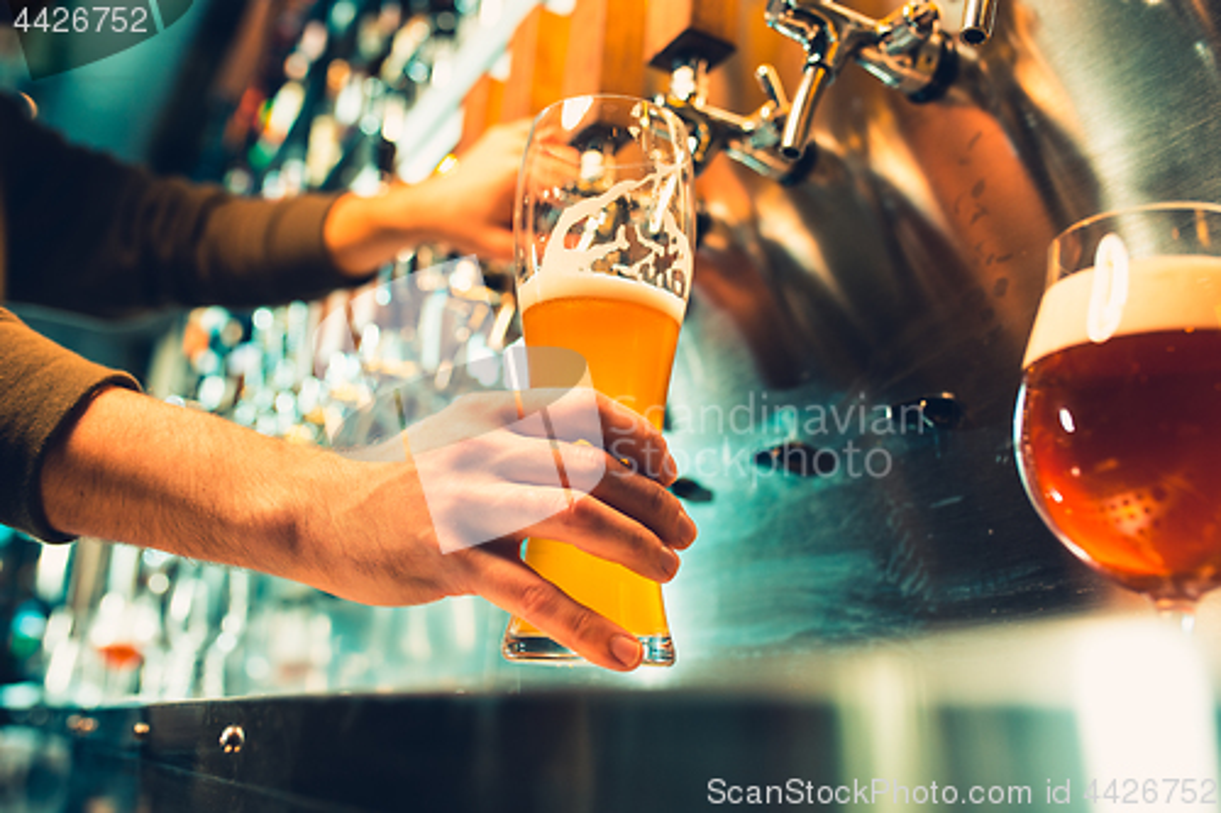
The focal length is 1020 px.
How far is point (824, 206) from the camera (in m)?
0.603
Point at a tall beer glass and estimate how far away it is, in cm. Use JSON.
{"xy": [606, 306], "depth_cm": 40.8}
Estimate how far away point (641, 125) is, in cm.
42.2
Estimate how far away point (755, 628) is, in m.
0.609
